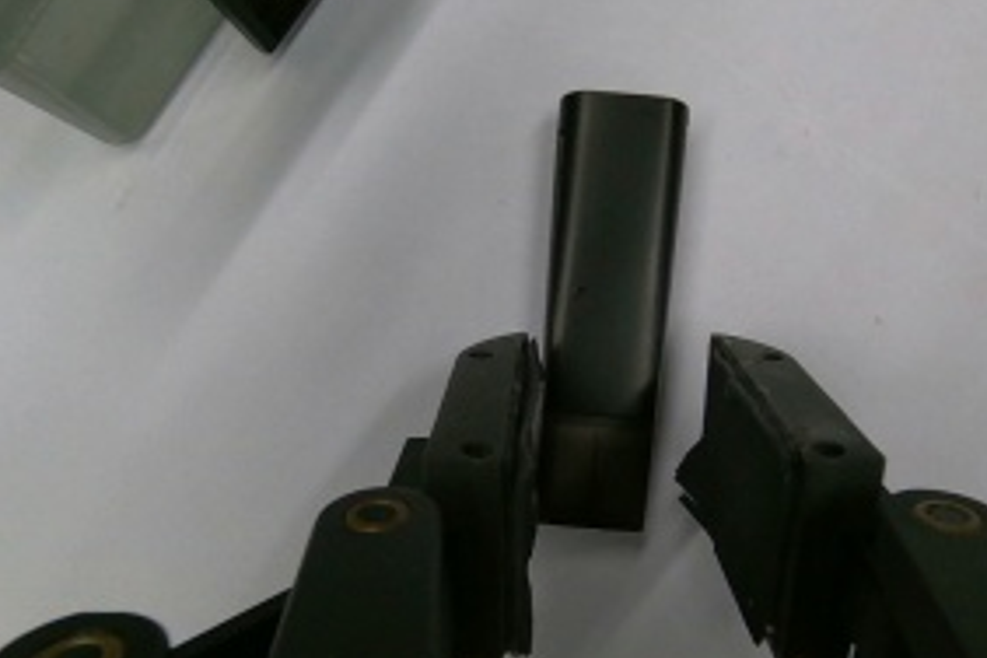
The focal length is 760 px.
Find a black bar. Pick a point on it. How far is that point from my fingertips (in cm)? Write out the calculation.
Where the fingertips would meet: pixel (634, 412), depth ≈ 11.2 cm
Black bar: pixel (621, 138), depth ≈ 10.5 cm
Ahead = object depth - fingertip depth = 10.5 - 11.2 = -0.7 cm
Right of the fingertips ≈ -0.2 cm
Down from the fingertips ≈ -3.8 cm
Straight-line distance = √(ahead² + right² + down²) = √((-0.7)² + (-0.2)² + (-3.8)²) = 3.9 cm
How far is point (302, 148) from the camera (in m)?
0.114
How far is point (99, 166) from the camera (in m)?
0.115
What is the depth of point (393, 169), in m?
0.114
